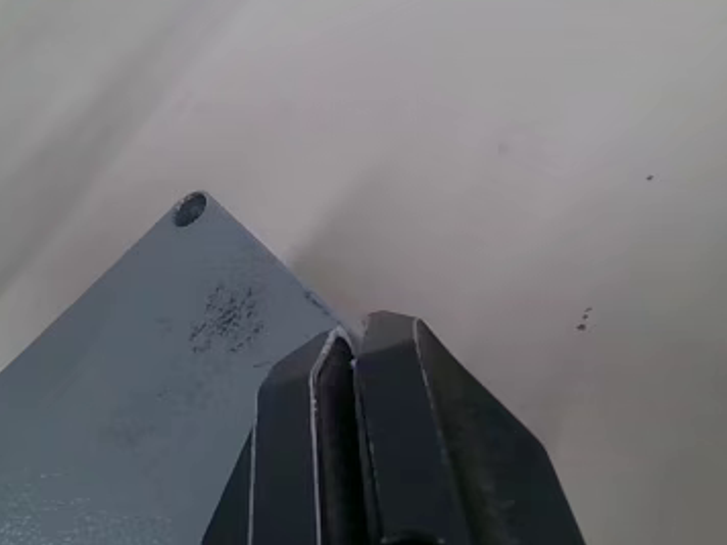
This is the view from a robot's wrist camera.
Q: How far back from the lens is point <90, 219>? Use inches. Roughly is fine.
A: 9 inches.
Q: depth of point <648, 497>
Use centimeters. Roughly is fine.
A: 13 centimeters or so.
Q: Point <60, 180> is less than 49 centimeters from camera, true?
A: yes
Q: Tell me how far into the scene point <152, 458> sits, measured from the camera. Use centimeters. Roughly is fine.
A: That's 11 centimeters.
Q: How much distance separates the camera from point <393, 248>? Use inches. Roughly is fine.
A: About 7 inches.
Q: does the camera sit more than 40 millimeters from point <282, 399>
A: yes
